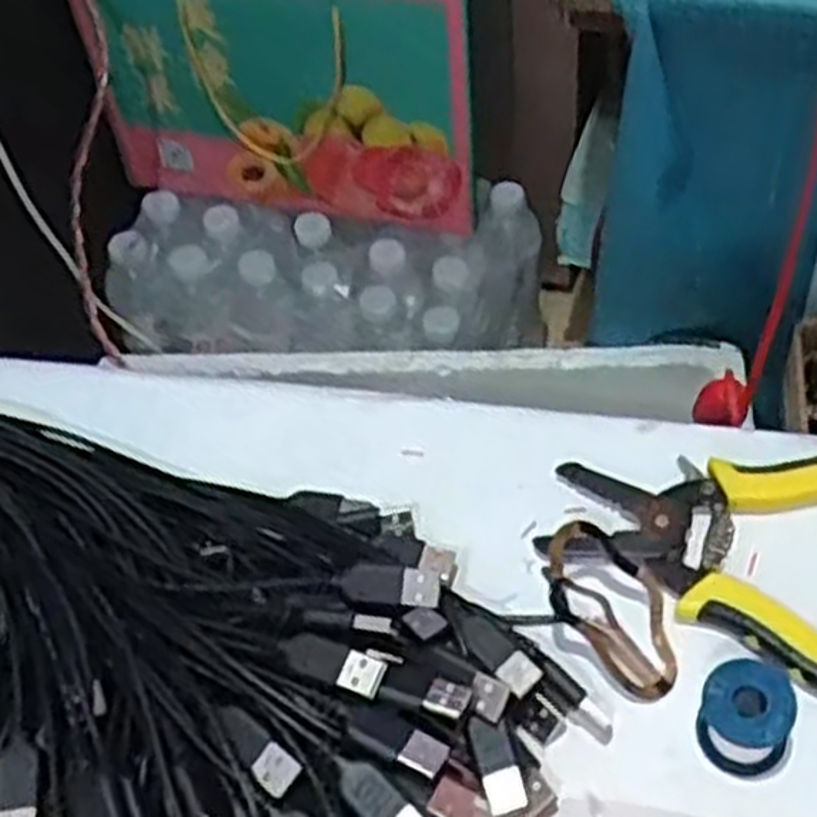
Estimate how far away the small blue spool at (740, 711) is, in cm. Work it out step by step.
Edges: (746, 657), (746, 779)
Real span ≈ 4.0 cm
Span in pixels = 779 - 657 = 122 px
Focal length ≈ 1100 px
Distance = focal length × real span / span in pixels = 1100 × 4.0 / 122 = 36.1 cm
